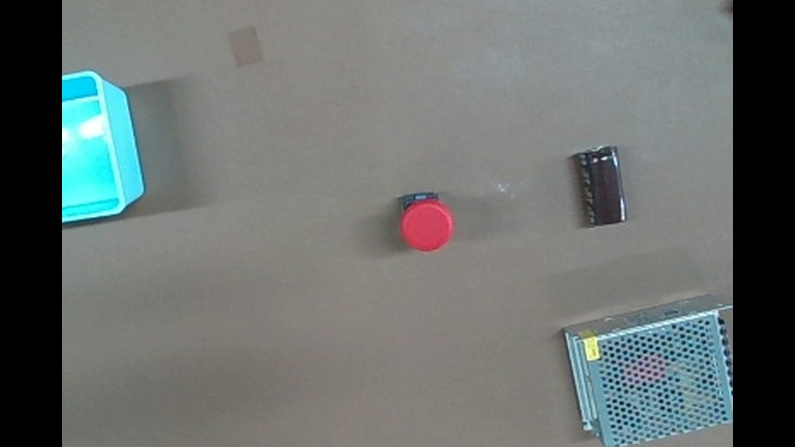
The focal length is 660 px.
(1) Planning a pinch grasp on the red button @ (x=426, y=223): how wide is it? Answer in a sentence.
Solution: That'd be about 40 millimeters.
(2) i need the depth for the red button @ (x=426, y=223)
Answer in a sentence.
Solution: I'd estimate 491 millimeters.
